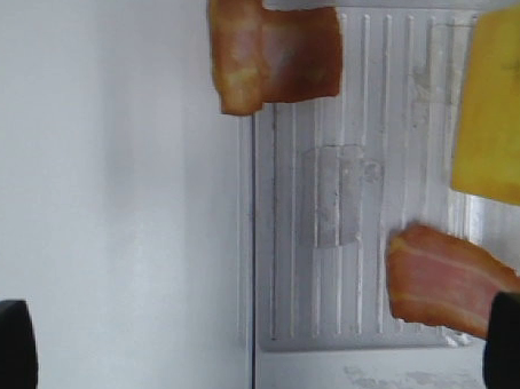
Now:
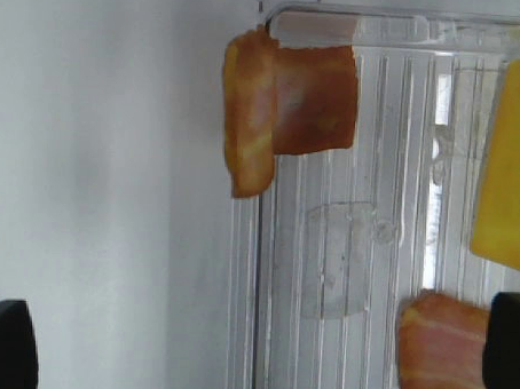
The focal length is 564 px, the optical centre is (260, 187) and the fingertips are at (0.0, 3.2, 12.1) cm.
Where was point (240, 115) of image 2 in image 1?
[224, 47]
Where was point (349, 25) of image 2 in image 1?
out of view
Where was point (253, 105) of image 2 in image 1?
[236, 42]
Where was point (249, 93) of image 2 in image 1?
[231, 31]
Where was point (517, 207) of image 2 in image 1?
[485, 144]
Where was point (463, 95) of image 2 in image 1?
[438, 48]
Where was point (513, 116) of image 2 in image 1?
[480, 63]
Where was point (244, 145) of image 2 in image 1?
[229, 73]
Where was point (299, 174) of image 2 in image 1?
[294, 122]
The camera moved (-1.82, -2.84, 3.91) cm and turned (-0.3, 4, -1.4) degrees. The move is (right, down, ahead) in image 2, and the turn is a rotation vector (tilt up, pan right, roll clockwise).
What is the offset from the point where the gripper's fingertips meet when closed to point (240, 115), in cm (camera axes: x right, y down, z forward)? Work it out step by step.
Same point in image 1: (224, 47)
Lens distortion: small
With the camera's turn undone = (224, 47) rotated by (0.3, -4, 1.4) degrees = (188, 42)
Disparity in y = 42 − 115 = -73 px
Pixels from centre = 42 − 187 = -145 px
Depth = (focal length × move down − pixels from centre × move ahead) ÷ disparity = (564 × (-2.84) − (-145) × 3.91) ÷ (-73) = (-1601.76 − (-566.95)) ÷ (-73) = -1034.81 ÷ (-73) = 14.2 cm
Right of the camera = (x − centre x) × depth ÷ focal length = (240 − 260) × 14.2 ÷ 564 = -0.5 cm
Down from the camera = (y − centre y) × depth ÷ focal length = (115 − 187) × 14.2 ÷ 564 = -1.8 cm
Offset = (right, down, depth) − fingertips = (-0.5, -1.8, 14.2) − (0.0, 3.2, 12.1) = (-0.5, -5.0, 2.1) cm
Between the fingers? no
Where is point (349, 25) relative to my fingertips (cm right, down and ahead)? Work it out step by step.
Same point in image 1: out of view, so can't triangulate
Estimated depth ≈ 20.8 cm
Right of the camera = (x − centre x) × depth ÷ focal length = (349 − 260) × 20.8 ÷ 564 = 3.3 cm
Down from the camera = (y − centre y) × depth ÷ focal length = (25 − 187) × 20.8 ÷ 564 = -6.0 cm
Offset = (right, down, depth) − fingertips = (3.3, -6.0, 20.8) − (0.0, 3.2, 12.1) = (3.3, -9.2, 8.7) cm
Between the fingers? no
